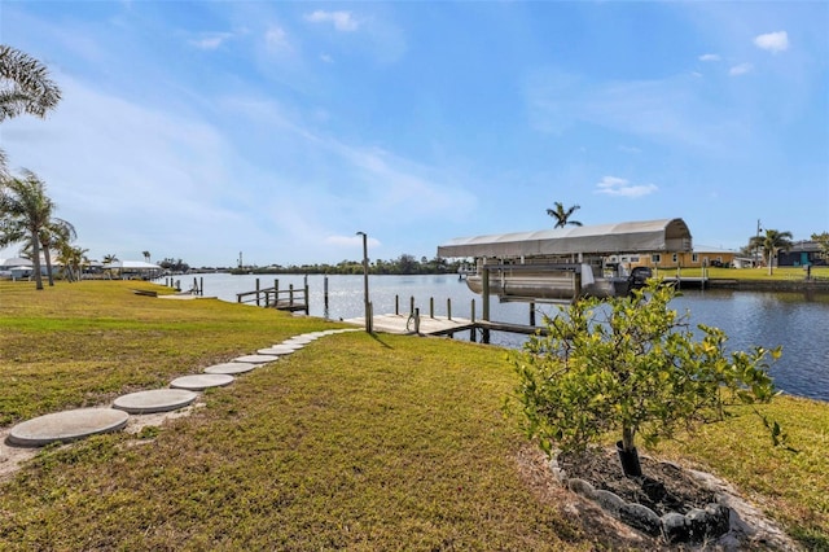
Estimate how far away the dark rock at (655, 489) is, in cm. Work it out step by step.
Edges: (654, 478), (654, 502)
Physical size: about 19.9 cm
Size in pixels = 502 - 478 = 24 px
Focal length: about 380 px
Distance = focal length * physical size / size in pixels = 380 * 19.9 / 24 = 315.1 cm
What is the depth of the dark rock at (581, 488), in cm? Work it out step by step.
Edges: (567, 481), (595, 493)
Physical size: about 25.5 cm
Size in pixels = sqrt((595 - 567)^2 + (493 - 481)^2) = 30 px
Distance = focal length * physical size / size in pixels = 380 * 25.5 / 30 = 323.0 cm
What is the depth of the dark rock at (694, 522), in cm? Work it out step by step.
Edges: (696, 508), (696, 539)
Physical size: about 22.3 cm
Size in pixels = 539 - 508 = 31 px
Distance = focal length * physical size / size in pixels = 380 * 22.3 / 31 = 273.4 cm
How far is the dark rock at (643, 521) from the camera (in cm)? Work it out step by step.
Edges: (619, 509), (662, 528)
Physical size: about 34.8 cm
Size in pixels = sqrt((662 - 619)^2 + (528 - 509)^2) = 47 px
Distance = focal length * physical size / size in pixels = 380 * 34.8 / 47 = 281.4 cm
